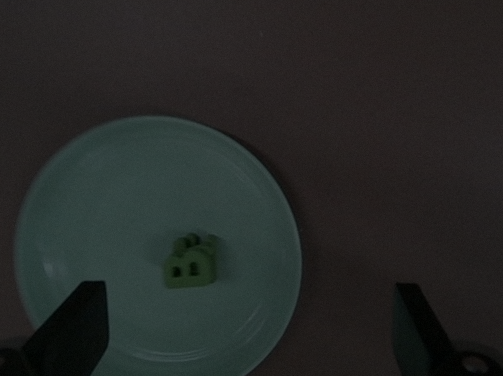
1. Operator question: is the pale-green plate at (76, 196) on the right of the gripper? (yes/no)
No.
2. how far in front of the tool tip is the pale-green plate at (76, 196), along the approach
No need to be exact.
Roughly 19 cm.
